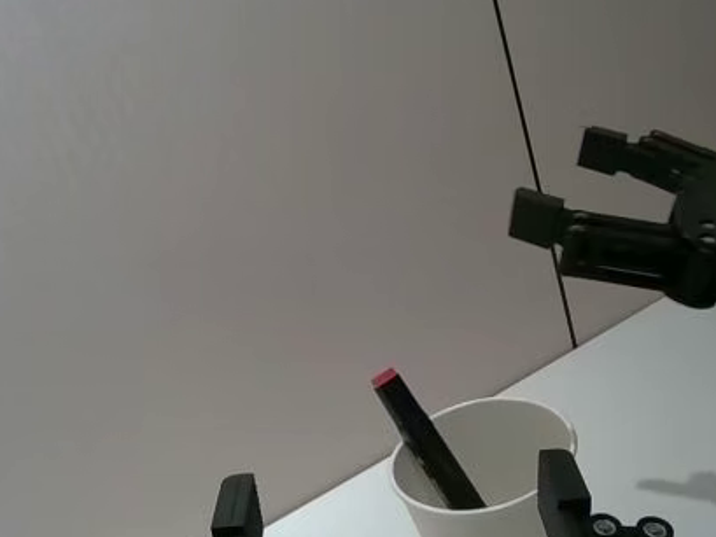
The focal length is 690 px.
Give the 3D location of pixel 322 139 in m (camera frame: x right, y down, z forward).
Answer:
(-0.024, -0.090, 0.481)

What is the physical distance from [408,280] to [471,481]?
19.5cm

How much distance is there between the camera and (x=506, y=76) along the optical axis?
54.1 cm

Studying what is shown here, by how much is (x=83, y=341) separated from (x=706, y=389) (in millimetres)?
436

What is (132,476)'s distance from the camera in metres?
0.455

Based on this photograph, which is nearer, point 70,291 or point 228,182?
point 70,291

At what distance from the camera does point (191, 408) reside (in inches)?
18.39

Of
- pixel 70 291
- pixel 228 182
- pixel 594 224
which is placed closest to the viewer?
pixel 594 224

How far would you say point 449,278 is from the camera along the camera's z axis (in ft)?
1.795

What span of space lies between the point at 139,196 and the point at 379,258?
0.178 meters

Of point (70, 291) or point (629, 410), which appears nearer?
point (70, 291)

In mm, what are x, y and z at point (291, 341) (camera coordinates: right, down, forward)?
(-47, 52, 493)

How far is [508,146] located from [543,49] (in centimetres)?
8.4

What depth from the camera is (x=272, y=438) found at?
49.8 cm

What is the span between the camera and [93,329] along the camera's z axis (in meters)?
0.430

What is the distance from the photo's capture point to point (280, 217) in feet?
1.561

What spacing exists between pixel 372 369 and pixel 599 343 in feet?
0.719

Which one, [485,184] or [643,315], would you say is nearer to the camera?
[485,184]

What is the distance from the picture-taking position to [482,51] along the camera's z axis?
1.730 ft

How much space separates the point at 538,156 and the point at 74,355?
1.256ft

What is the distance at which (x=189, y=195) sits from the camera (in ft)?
1.461

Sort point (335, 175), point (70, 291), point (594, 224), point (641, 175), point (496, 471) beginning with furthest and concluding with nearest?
point (335, 175), point (70, 291), point (496, 471), point (641, 175), point (594, 224)

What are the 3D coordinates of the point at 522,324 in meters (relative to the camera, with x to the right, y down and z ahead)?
(0.141, 0.048, 0.587)
